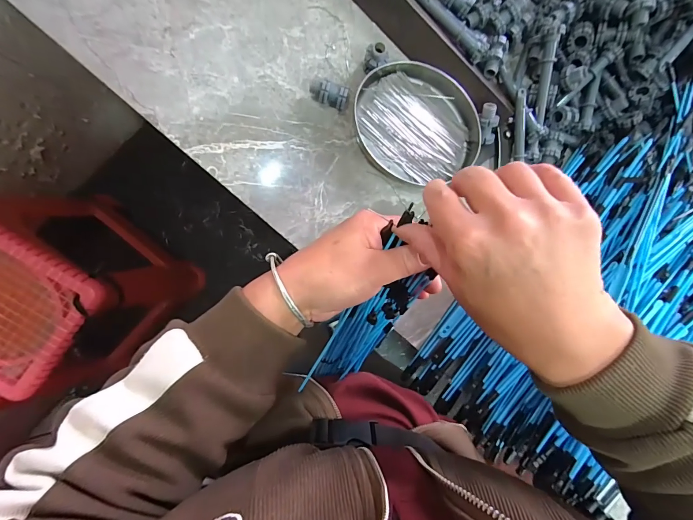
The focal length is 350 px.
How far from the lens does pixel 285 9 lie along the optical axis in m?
0.363

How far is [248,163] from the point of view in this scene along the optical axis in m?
0.366

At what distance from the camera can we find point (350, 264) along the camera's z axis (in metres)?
0.230

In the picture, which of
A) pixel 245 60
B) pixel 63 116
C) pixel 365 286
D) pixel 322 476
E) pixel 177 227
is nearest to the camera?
pixel 322 476

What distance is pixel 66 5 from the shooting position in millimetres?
345

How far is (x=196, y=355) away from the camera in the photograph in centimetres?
22.1

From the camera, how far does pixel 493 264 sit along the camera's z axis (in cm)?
16.8

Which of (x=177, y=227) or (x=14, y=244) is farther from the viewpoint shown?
(x=177, y=227)

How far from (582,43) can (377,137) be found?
0.238 metres

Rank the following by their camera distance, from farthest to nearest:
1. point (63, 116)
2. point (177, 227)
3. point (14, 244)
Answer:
point (177, 227) > point (63, 116) > point (14, 244)

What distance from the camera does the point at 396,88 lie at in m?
0.371

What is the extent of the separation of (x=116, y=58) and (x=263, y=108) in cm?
14.1

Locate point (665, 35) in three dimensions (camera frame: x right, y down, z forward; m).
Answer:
(0.334, -0.234, 0.358)

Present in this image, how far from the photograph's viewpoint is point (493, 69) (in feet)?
1.205

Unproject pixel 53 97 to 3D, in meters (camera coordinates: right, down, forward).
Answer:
(-0.635, -0.352, 0.798)

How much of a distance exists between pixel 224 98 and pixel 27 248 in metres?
0.508

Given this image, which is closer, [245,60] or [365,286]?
[365,286]

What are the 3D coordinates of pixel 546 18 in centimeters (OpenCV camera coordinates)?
(21.2, -25.4, 36.7)

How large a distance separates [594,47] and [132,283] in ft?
3.351

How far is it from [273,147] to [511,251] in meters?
0.278

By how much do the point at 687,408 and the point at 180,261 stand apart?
1173 mm

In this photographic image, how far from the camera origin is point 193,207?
1172mm
